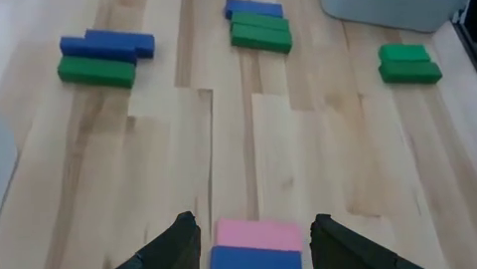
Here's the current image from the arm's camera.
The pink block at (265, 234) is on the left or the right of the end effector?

right

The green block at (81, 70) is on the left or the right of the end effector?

left

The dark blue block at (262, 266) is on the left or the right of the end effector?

right

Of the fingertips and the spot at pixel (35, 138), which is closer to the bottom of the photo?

the fingertips

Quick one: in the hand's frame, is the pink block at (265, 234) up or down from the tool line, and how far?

8.8 cm down

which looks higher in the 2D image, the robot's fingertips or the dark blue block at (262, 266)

the robot's fingertips

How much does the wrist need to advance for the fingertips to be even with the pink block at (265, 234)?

roughly 14.3 cm

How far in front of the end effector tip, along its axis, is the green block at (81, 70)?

roughly 24.9 cm

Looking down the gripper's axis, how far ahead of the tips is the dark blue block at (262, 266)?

roughly 12.2 cm

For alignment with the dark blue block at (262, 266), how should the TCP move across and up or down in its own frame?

1.8 cm to the right, then 10.6 cm down

